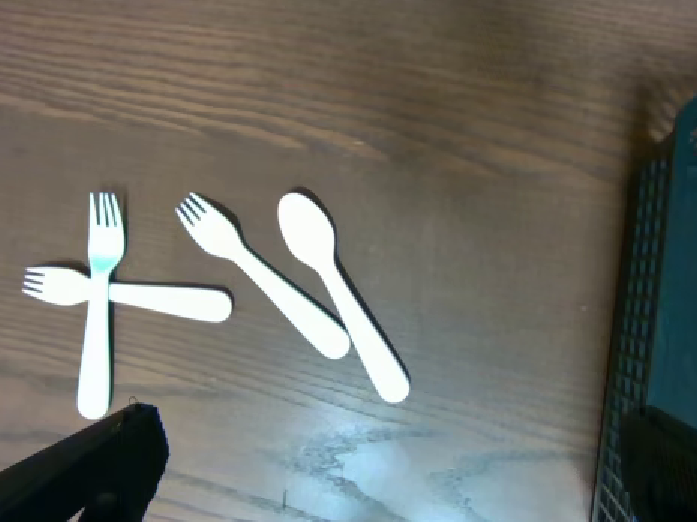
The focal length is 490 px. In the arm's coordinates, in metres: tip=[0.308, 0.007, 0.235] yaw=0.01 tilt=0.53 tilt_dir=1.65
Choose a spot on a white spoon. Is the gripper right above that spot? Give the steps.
White spoon: at (306, 225)
Going straight down, the gripper lands at: (397, 331)
Offset right in the picture ≈ -0.064 m
Offset up in the picture ≈ 0.074 m
Picture right, in the arm's axes = (cos(yaw), sin(yaw)) = (cos(0.01), sin(0.01)) = (1.000, 0.010)
Picture up, in the arm's axes = (-sin(yaw), cos(yaw)) = (-0.010, 1.000)
Move = offset right × picture right + offset up × picture up = -0.064 × (1.000, 0.010) + 0.074 × (-0.010, 1.000) = (-0.065, 0.073) m
Target = tip + move = (0.308, 0.007) + (-0.065, 0.073) = (0.243, 0.080) m
Distance to move = √((-0.065)² + 0.073²) = 0.098 m
Lined up (within 0.02 m)? 0.098 ≥ 0.02, so no
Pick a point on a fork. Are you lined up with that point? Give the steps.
Fork: at (212, 228)
Going straight down, the gripper lands at: (397, 331)
Offset right in the picture ≈ -0.132 m
Offset up in the picture ≈ 0.072 m
Picture right, in the arm's axes = (cos(yaw), sin(yaw)) = (cos(0.01), sin(0.01)) = (1.000, 0.010)
Picture up, in the arm's axes = (-sin(yaw), cos(yaw)) = (-0.010, 1.000)
Move = offset right × picture right + offset up × picture up = -0.132 × (1.000, 0.010) + 0.072 × (-0.010, 1.000) = (-0.133, 0.071) m
Target = tip + move = (0.308, 0.007) + (-0.133, 0.071) = (0.175, 0.078) m
Distance to move = √((-0.133)² + 0.071²) = 0.151 m
Lined up (within 0.02 m)? 0.151 ≥ 0.02, so no
